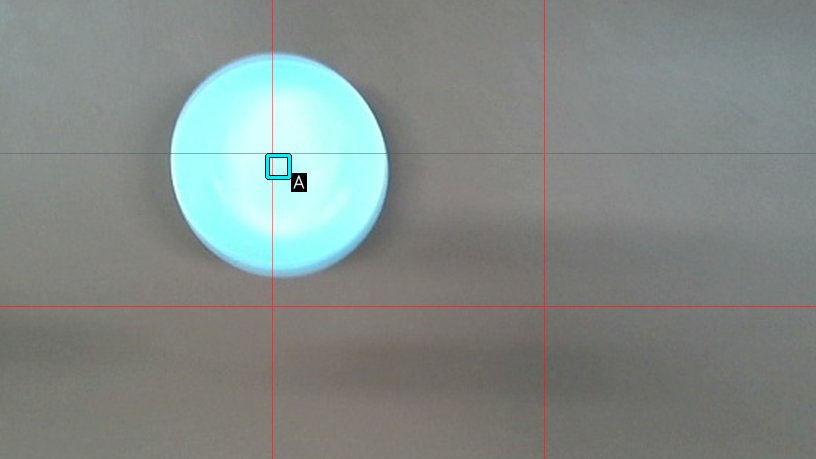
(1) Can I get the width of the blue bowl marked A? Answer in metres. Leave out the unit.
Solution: 0.127
